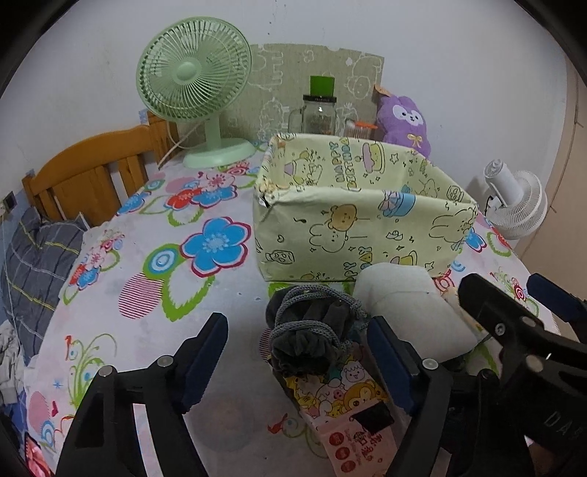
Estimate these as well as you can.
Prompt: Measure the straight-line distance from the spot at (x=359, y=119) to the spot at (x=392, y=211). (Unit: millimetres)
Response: 517 millimetres.

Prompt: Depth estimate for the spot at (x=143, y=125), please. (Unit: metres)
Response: 0.442 metres.

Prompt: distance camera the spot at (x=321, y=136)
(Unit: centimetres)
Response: 24.9 centimetres.

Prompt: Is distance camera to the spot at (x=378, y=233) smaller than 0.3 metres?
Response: Yes.

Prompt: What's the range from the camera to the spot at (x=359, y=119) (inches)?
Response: 20.6 inches.

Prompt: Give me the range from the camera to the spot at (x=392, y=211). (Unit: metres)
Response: 0.151 metres.

